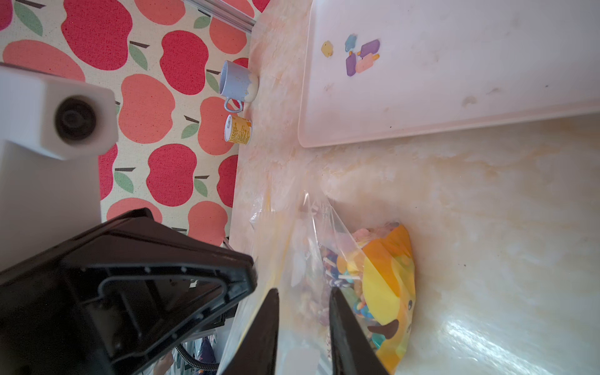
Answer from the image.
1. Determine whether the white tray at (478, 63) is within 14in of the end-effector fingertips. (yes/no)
Yes.
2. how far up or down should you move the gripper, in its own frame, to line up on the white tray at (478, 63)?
Up: 3.6in.
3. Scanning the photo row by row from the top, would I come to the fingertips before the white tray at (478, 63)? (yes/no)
No.
